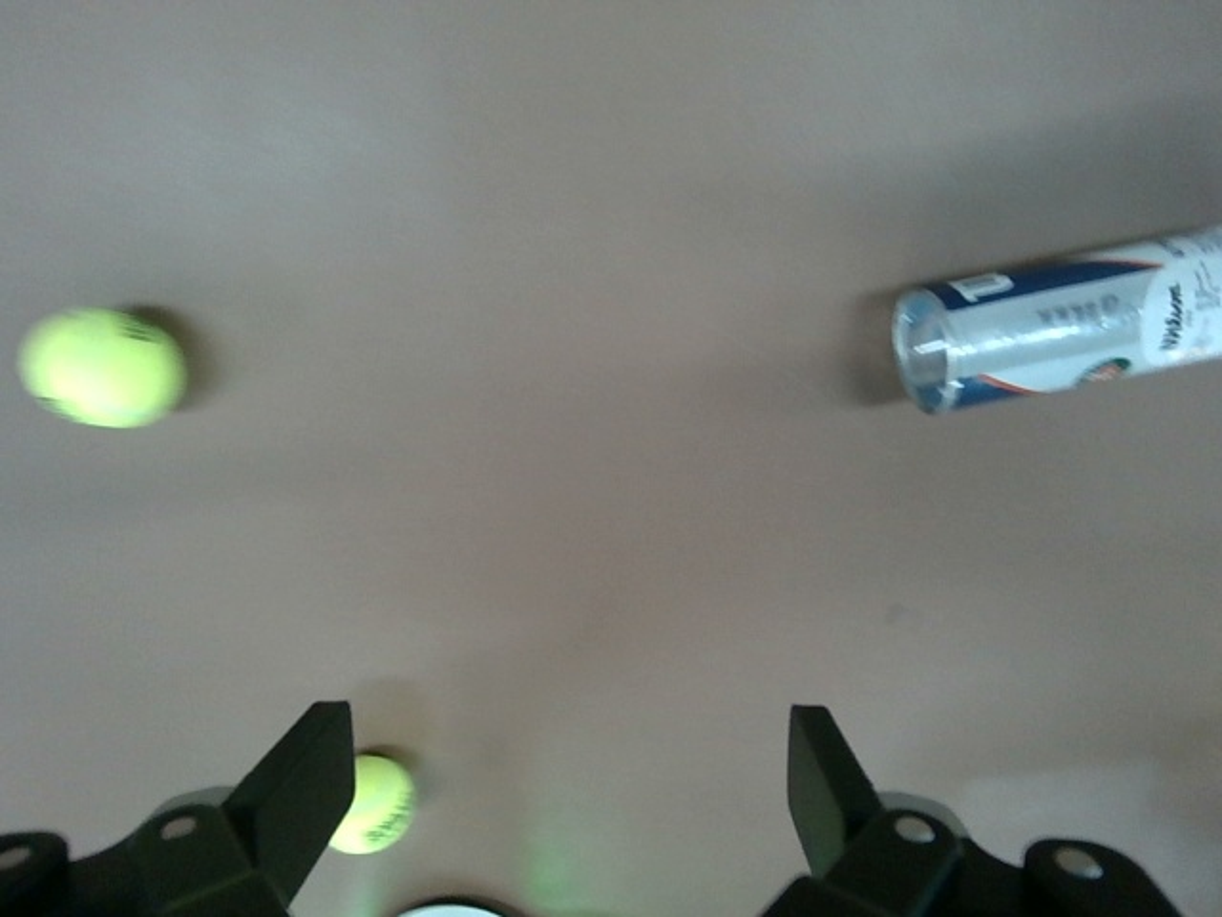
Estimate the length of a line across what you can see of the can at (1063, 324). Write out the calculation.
Physical size ≈ 7.4 cm
Endpoints: (1051, 262), (1076, 385)
Apparent size = √((1076 − 1051)² + (385 − 262)²) = 126 px
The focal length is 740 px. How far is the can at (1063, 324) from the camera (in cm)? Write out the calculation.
Depth = focal length × physical size ÷ apparent size = 740 × 7.4 ÷ 126 = 43.5 cm
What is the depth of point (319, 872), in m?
0.633
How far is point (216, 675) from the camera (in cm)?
54.8
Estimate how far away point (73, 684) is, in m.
0.546
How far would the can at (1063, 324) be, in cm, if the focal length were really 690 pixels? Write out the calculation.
Depth = focal length × physical size ÷ apparent size = 690 × 7.4 ÷ 126 = 40.5 cm
